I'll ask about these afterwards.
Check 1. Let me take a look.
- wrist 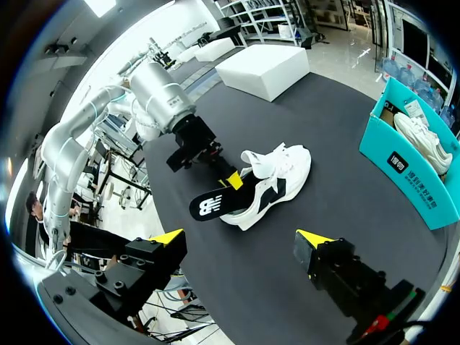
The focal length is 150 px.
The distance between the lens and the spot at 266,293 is 11.6 in.
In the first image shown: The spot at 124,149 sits 74.1 in from the camera.
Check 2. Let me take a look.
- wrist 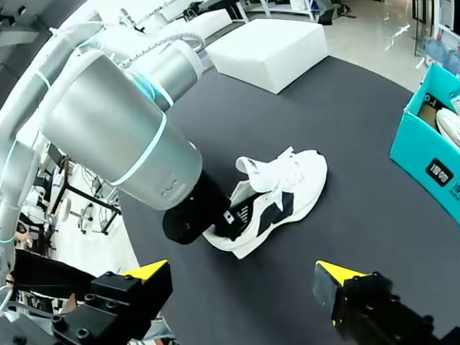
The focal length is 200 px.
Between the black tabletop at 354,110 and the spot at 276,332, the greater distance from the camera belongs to the black tabletop at 354,110.
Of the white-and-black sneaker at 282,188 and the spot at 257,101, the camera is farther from the spot at 257,101.
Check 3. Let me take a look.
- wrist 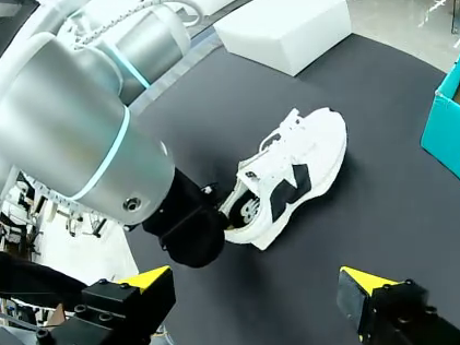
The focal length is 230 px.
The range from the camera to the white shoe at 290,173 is 13.7 in.
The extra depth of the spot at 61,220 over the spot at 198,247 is 96.4 in.
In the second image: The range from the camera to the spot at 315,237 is 14.1 in.
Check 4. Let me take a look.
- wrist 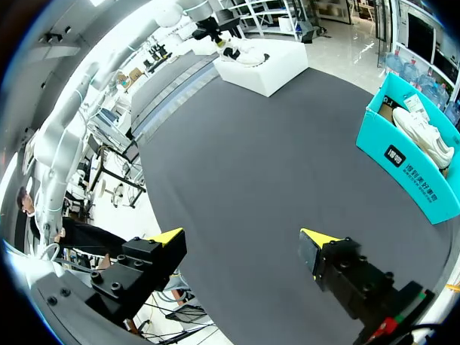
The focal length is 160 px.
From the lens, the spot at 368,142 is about 11.8 in away.
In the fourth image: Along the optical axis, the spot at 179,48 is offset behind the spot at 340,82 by 50.9 in.
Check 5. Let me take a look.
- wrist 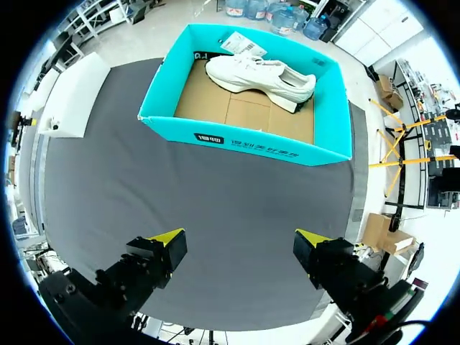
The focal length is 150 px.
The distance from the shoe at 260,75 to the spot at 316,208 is 15.3 in.
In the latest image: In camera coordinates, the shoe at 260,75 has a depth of 11.3 in.
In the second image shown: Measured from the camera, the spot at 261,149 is 20.6 in away.
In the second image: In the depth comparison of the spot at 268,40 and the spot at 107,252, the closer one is the spot at 268,40.
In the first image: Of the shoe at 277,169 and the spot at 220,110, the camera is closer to the shoe at 277,169.
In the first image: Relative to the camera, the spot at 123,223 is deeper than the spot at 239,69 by 63.3 in.
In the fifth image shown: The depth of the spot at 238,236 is 14.5 in.
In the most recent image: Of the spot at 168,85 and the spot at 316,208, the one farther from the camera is the spot at 316,208.
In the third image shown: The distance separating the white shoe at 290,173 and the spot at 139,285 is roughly 11.8 in.
